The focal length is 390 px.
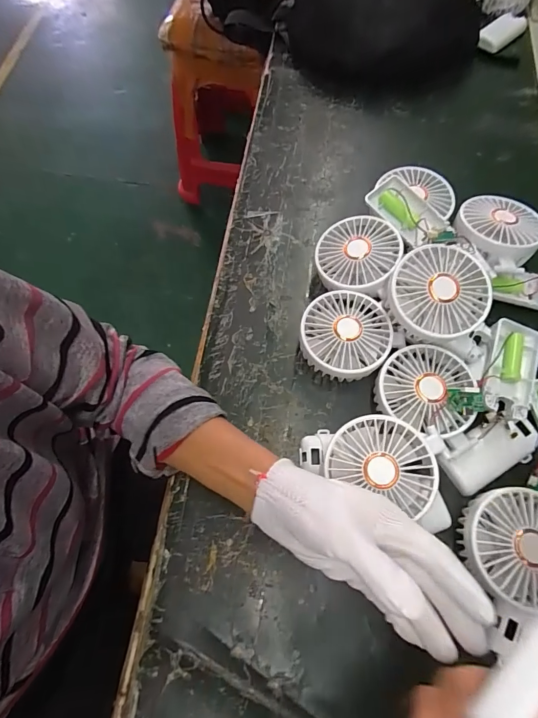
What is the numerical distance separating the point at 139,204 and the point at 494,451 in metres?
1.573

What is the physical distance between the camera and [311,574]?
13.03 inches

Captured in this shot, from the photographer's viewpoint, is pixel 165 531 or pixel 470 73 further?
pixel 470 73

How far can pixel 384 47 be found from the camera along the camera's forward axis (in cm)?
52.6

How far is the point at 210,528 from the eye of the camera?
13.53 inches

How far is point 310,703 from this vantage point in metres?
0.296

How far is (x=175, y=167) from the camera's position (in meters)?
1.537

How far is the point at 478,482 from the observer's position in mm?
349

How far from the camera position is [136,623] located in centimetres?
31.8

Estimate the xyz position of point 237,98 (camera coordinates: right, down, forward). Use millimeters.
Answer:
(-125, -1028, 1527)

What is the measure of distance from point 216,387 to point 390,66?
506 mm

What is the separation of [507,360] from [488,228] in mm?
141

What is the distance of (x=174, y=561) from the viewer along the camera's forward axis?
334 millimetres

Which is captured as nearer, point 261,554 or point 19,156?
point 261,554

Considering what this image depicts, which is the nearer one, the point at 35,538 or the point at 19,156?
the point at 35,538

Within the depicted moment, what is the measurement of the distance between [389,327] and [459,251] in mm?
90

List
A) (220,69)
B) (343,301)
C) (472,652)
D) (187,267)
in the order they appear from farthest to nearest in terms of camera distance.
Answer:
(187,267)
(220,69)
(343,301)
(472,652)

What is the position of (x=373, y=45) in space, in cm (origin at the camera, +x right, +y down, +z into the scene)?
(14.6, -43.5, 53.6)

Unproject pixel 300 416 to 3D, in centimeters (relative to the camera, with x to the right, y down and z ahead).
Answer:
(3.1, 5.6, 38.0)

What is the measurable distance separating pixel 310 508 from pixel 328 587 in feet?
0.411

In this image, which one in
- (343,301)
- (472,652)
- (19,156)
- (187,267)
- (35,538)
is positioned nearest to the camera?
(472,652)

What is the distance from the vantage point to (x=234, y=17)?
64.5 centimetres

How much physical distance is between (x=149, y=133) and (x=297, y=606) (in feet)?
6.240
